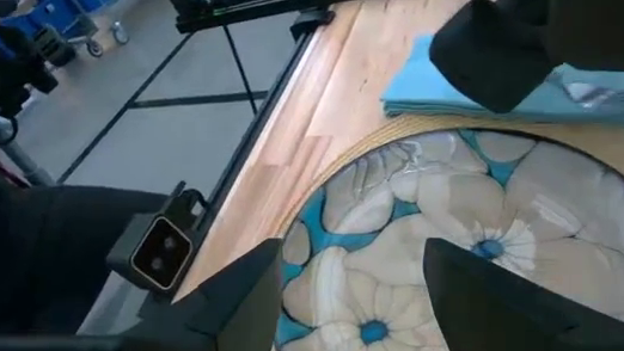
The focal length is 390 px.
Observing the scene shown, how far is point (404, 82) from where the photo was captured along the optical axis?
34.7 centimetres

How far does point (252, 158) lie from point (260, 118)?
6.1cm

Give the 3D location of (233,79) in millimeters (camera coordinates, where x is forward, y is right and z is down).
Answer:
(2181, -435, -534)

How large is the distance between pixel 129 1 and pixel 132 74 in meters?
1.20

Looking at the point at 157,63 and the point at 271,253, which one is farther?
the point at 157,63

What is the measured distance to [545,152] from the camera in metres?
0.24

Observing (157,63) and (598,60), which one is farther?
(157,63)

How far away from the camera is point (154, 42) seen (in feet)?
9.97

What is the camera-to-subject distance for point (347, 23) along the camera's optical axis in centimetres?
50.2

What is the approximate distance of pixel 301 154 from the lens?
0.36 meters

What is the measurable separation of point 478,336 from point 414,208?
18.8 cm

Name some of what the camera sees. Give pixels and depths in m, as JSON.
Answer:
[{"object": "napkin", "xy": [420, 85], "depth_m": 0.337}, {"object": "dish", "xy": [450, 208], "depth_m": 0.252}]

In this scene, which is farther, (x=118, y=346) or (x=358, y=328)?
(x=358, y=328)

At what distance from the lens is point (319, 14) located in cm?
52.6

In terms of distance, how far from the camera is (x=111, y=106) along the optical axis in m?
2.50

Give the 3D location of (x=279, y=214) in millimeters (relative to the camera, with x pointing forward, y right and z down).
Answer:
(319, -27, 32)

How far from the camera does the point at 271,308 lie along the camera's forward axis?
8.9 centimetres

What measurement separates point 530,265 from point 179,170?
67.74 inches
